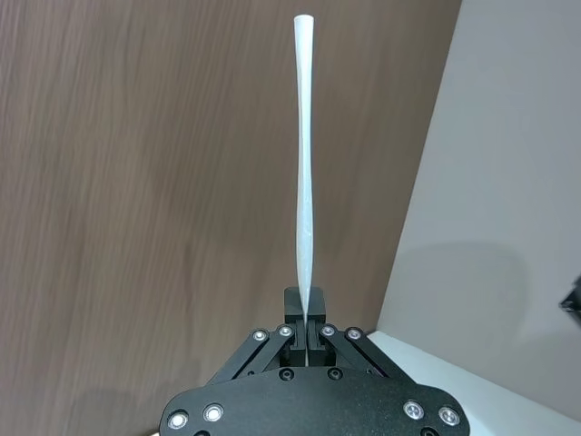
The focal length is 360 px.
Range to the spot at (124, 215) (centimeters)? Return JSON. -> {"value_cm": 28.2}
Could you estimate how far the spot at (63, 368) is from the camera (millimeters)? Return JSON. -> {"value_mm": 273}
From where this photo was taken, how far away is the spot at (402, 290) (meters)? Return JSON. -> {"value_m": 0.736}
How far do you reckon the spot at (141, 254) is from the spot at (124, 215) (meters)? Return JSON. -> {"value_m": 0.039}
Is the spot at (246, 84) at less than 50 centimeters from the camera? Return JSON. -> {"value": true}
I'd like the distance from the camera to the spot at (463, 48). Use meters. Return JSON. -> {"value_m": 0.646}
